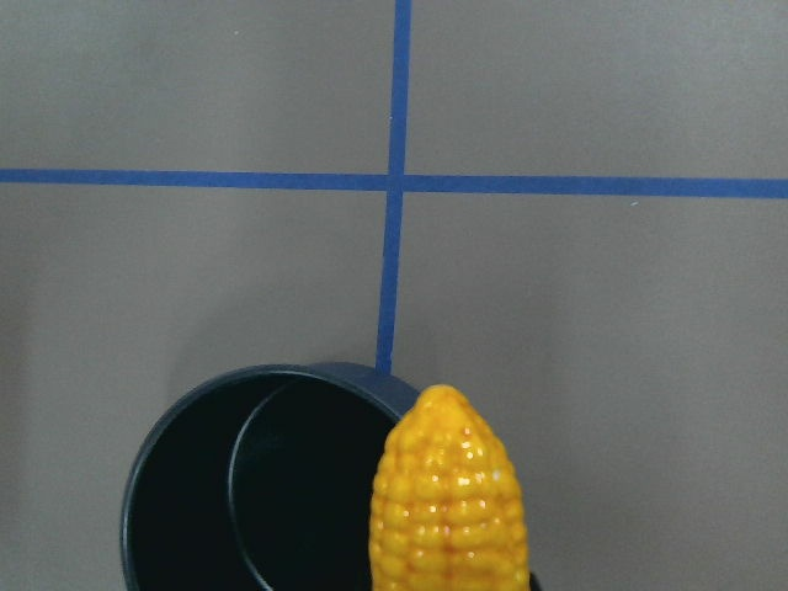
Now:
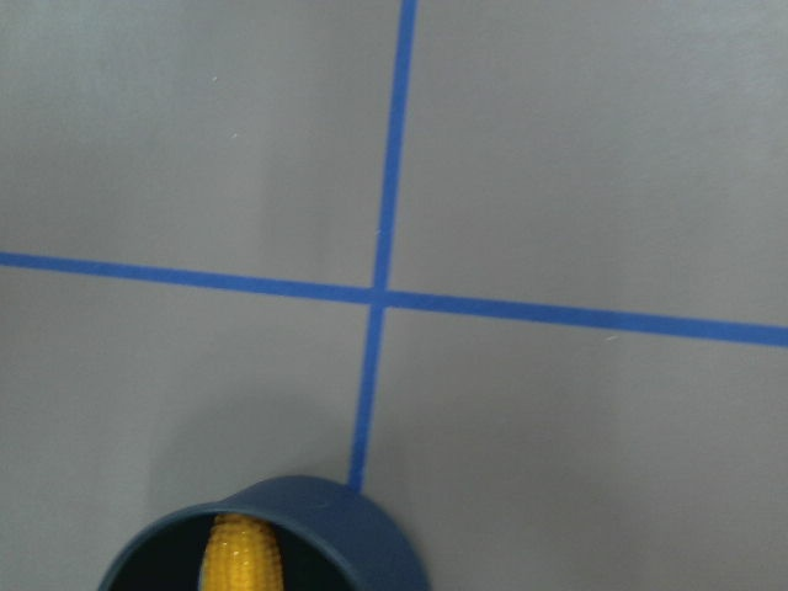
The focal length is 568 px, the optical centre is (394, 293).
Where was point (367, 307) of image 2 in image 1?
[384, 193]
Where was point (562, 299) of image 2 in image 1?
[581, 168]
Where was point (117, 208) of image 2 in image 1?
[116, 115]
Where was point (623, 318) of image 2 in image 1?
[642, 181]
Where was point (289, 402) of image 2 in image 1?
[310, 294]
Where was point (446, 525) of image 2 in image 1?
[476, 399]
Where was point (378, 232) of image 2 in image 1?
[392, 116]
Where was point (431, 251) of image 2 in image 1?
[448, 132]
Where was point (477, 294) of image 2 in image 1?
[496, 171]
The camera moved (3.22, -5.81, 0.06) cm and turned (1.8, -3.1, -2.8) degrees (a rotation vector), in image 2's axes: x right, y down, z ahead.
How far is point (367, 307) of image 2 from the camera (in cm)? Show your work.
In image 1: (384, 193)
Lens distortion: small
Without the rotation = (384, 193) rotated by (-1.8, 3.1, 2.8) degrees = (419, 212)
Parallax in y = 212 - 307 = -95 px
Pixels from centre = 212 - 293 = -81 px
Depth = (focal length * move down - pixels from centre * move ahead) / parallax = (568 * (-5.81) - (-81) * 0.06) / (-95) = (-3300.08 - (-4.86)) / (-95) = -3295.22 / (-95) = 34.7 cm
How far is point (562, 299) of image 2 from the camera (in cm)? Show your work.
In image 1: (581, 168)
Lens distortion: small
Without the rotation = (581, 168) rotated by (-1.8, 3.1, 2.8) degrees = (620, 194)
Parallax in y = 194 - 299 = -105 px
Pixels from centre = 194 - 293 = -99 px
Depth = (focal length * move down - pixels from centre * move ahead) / parallax = (568 * (-5.81) - (-99) * 0.06) / (-105) = (-3300.08 - (-5.94)) / (-105) = -3294.14 / (-105) = 31.4 cm
